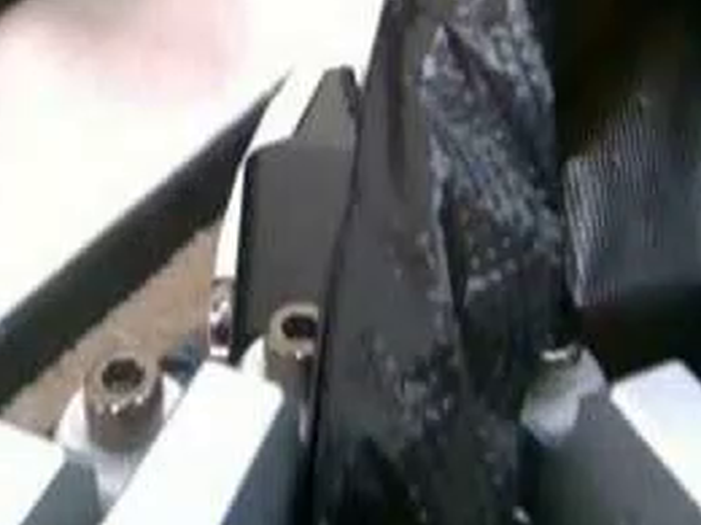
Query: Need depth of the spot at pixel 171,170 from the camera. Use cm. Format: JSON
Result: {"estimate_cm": 61.7}
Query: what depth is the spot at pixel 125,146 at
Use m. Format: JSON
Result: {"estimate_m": 0.574}
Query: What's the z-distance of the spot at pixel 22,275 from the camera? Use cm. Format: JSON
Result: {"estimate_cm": 56.3}
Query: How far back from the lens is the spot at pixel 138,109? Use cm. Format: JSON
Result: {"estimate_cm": 56.8}
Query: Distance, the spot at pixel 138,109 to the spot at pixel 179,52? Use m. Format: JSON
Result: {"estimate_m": 0.039}
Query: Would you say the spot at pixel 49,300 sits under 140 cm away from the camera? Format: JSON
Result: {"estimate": true}
